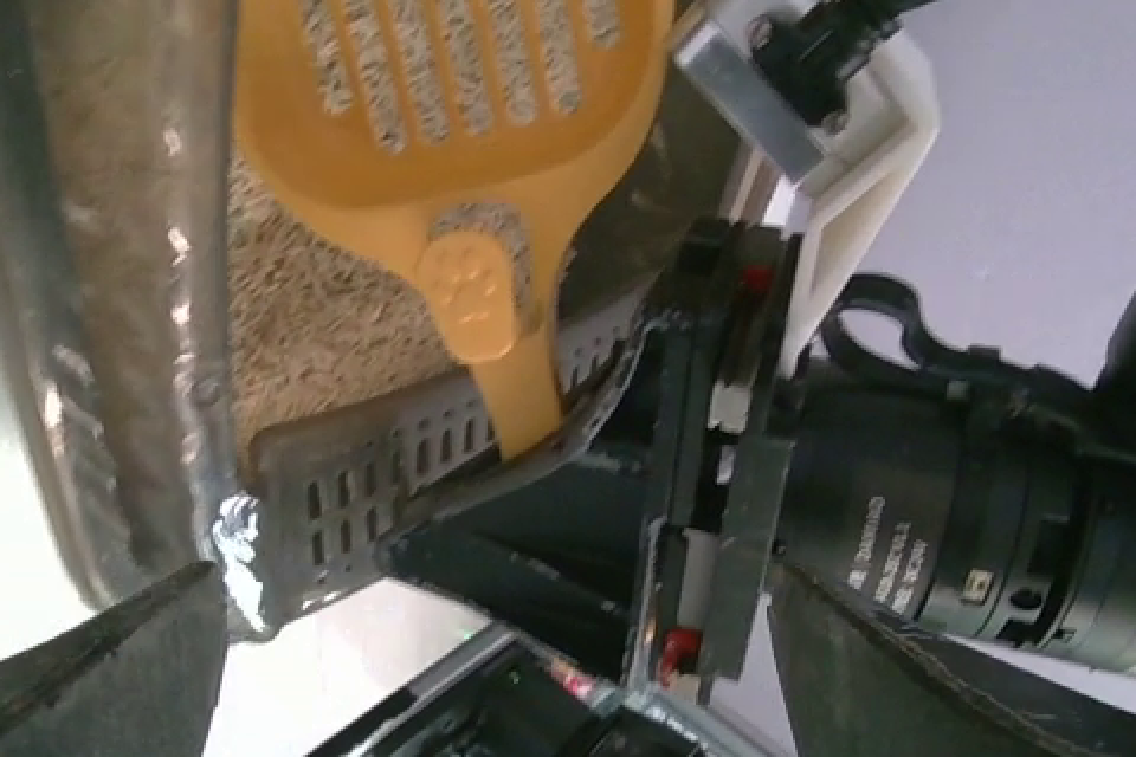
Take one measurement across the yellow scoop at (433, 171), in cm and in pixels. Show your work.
Real span ~ 7.8 cm
Opposite edges: (254, 164), (615, 179)
Span in the image = sqrt((615 - 254)**2 + (179 - 164)**2) = 361 px
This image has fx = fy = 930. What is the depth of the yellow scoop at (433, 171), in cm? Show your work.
Distance = focal length * real span / span in the image = 930 * 7.8 / 361 = 20.1 cm
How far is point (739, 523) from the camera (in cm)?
18.4
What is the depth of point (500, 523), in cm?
22.8
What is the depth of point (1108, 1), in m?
0.480
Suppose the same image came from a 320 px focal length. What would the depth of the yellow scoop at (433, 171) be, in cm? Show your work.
Distance = focal length * real span / span in the image = 320 * 7.8 / 361 = 6.9 cm
